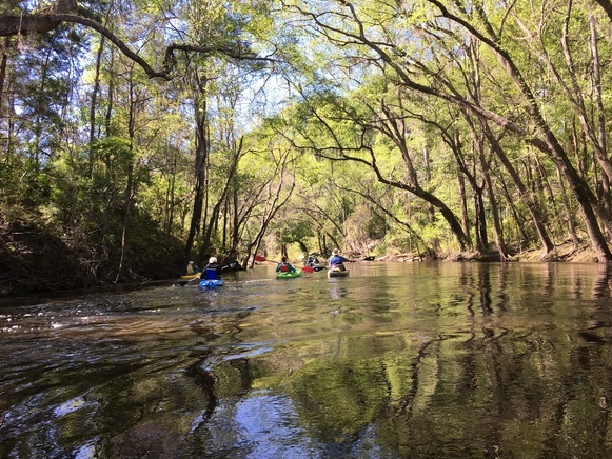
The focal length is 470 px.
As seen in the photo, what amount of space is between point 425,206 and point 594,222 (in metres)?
20.0

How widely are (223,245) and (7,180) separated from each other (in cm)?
1534

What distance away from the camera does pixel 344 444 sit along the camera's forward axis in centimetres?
275

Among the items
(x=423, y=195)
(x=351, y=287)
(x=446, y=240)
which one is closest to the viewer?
(x=351, y=287)

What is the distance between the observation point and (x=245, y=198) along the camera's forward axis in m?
32.5

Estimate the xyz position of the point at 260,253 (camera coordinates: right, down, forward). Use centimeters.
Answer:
(-601, 314, 6191)

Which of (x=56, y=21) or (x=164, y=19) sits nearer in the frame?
(x=56, y=21)

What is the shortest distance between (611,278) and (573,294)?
3.61m

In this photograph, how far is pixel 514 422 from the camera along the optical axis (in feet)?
9.67

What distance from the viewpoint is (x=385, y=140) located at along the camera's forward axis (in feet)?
117

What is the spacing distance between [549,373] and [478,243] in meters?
25.4

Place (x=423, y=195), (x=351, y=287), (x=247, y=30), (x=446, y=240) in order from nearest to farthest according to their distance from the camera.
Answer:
(x=351, y=287) → (x=247, y=30) → (x=423, y=195) → (x=446, y=240)

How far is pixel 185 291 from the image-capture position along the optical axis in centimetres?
1450

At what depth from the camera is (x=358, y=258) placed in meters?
45.4

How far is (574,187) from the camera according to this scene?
1612 cm

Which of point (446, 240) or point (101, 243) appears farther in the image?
point (446, 240)

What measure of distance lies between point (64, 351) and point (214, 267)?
9.71 meters

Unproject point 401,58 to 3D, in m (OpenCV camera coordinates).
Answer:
(3.39, -6.05, 16.51)

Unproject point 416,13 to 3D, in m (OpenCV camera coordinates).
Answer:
(2.93, -5.74, 12.39)

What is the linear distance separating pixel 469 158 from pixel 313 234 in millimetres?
32232

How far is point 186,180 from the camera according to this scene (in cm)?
3022

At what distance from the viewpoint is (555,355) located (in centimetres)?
454
